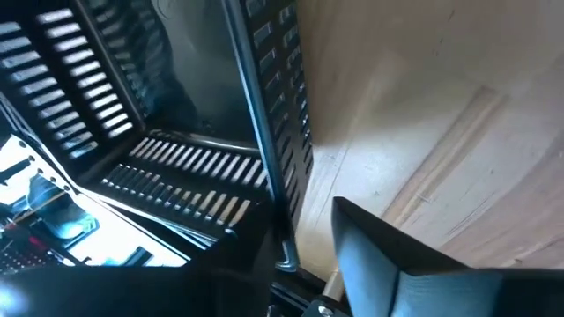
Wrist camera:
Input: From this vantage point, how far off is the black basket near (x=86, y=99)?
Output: ~16.9 cm
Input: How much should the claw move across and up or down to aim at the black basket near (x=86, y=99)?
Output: 12.9 cm left / 3.2 cm up
